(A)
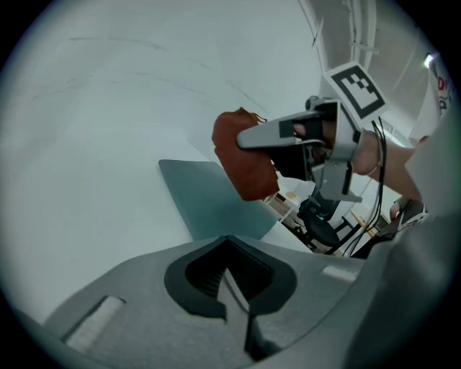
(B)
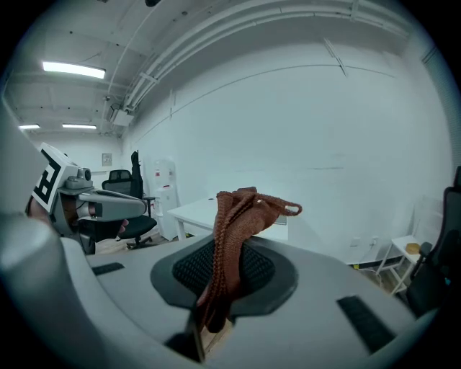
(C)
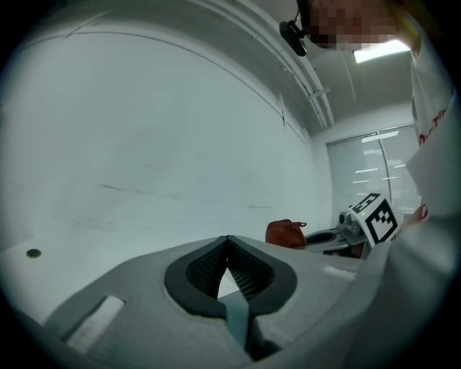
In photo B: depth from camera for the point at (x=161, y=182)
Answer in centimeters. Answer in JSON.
{"value_cm": 158.1}
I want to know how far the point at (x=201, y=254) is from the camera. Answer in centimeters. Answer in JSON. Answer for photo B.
{"value_cm": 7.6}
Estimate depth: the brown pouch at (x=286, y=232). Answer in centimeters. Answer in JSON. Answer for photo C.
{"value_cm": 17.8}
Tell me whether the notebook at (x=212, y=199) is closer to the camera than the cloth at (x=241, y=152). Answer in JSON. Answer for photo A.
{"value": false}
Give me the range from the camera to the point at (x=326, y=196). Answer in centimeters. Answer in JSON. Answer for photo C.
{"value_cm": 162.2}
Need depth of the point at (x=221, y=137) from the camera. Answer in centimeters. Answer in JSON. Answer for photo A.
{"value_cm": 15.7}
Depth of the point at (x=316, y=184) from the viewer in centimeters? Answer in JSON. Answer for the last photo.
{"value_cm": 174.8}
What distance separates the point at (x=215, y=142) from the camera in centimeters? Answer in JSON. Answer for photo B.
{"value_cm": 127.6}
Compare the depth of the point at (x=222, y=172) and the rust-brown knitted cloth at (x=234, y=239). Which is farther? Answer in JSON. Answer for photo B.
{"value": "point at (x=222, y=172)"}
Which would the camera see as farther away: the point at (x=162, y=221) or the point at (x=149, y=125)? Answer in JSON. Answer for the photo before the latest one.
{"value": "point at (x=149, y=125)"}
